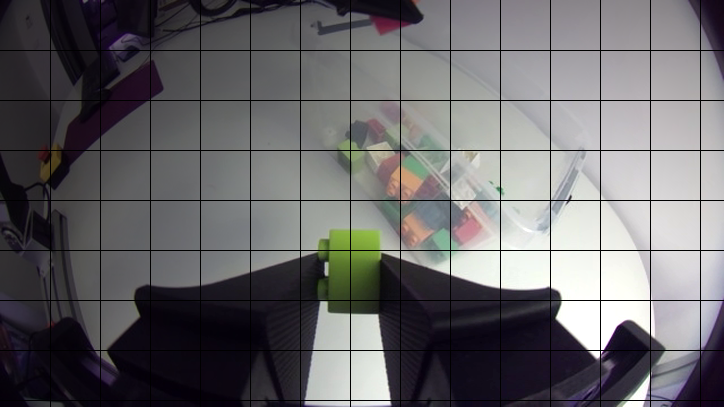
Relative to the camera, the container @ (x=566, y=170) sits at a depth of 175 mm.
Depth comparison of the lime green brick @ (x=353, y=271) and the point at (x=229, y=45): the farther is the point at (x=229, y=45).
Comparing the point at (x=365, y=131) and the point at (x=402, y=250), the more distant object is the point at (x=402, y=250).
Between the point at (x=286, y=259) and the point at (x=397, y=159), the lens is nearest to the point at (x=397, y=159).
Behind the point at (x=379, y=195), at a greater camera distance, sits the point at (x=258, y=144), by 72 mm.
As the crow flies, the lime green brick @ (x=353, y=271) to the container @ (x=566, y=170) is 218 mm.
